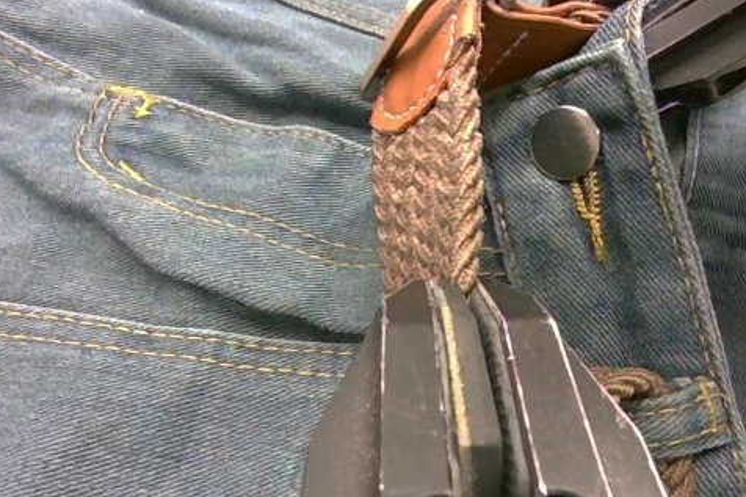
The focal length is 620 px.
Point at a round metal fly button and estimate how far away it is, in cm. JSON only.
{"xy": [564, 134], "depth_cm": 12.6}
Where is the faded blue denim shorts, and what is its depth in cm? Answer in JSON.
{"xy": [157, 295], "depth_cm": 15.9}
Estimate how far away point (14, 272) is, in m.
0.161
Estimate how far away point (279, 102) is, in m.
0.202
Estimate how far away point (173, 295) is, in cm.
15.9
